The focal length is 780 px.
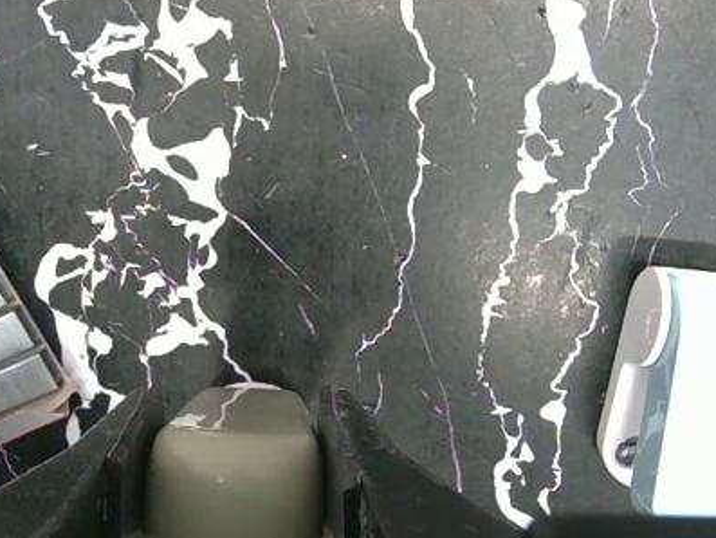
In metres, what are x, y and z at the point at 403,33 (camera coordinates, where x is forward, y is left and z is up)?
(0.204, -0.011, 0.059)

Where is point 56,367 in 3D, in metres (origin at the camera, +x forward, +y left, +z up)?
(0.223, 0.090, -0.029)

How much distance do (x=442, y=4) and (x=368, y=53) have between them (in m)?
0.021

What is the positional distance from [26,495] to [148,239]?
138mm

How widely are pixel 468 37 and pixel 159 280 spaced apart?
106 mm

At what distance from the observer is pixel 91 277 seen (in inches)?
8.76

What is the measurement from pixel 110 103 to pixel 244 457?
12.5 cm

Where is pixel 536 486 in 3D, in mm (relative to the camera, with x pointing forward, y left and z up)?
(238, -53, -66)

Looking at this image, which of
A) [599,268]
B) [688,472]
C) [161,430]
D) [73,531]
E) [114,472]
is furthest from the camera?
[599,268]

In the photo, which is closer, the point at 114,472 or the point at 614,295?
the point at 114,472

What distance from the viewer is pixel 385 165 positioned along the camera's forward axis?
8.36 inches

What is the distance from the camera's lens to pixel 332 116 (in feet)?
0.687

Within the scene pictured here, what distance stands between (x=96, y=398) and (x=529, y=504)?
13.6cm

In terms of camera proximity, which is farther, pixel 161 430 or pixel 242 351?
pixel 242 351

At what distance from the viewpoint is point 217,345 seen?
22.8 centimetres

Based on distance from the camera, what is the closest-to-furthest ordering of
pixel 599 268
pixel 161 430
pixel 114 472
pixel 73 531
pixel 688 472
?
pixel 73 531 → pixel 114 472 → pixel 161 430 → pixel 688 472 → pixel 599 268

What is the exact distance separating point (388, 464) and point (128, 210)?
14.1 centimetres

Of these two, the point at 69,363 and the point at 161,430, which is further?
the point at 69,363

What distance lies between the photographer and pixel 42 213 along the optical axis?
218 millimetres

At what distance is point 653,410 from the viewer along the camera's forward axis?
0.201 m

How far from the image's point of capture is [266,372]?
0.229 metres

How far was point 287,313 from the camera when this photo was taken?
22.4 cm

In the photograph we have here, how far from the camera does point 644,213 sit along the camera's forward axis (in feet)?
0.705
